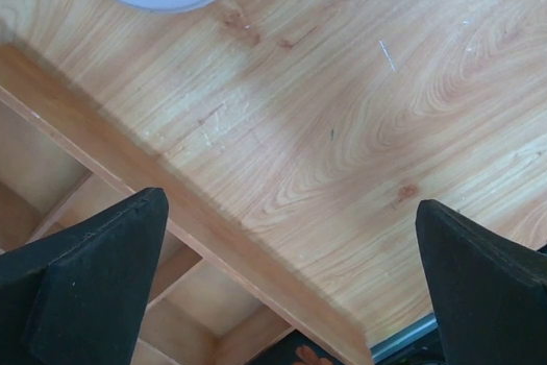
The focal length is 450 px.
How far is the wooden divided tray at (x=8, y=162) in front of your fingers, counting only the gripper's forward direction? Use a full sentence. Depth-wise, along the approach, the wooden divided tray at (x=8, y=162) lies in front of the fingers by 9.9 centimeters.
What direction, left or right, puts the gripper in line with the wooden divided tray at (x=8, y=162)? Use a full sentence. To grasp the wooden divided tray at (x=8, y=162), the jaws have to slide left.
